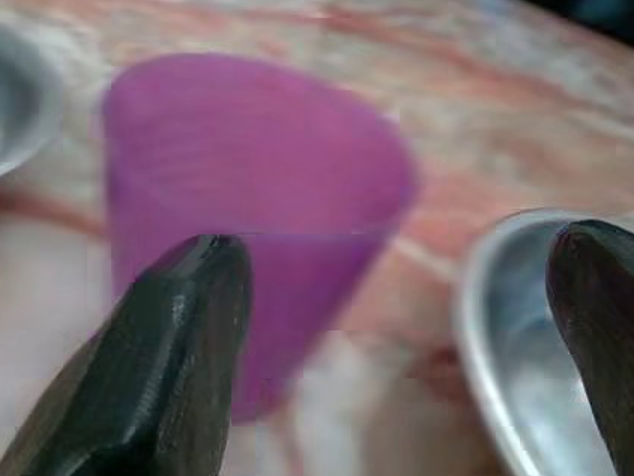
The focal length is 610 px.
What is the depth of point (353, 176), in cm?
15.8
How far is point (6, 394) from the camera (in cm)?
15.0
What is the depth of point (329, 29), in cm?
45.4
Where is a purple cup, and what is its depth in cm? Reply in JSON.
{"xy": [319, 150], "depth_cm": 16.3}
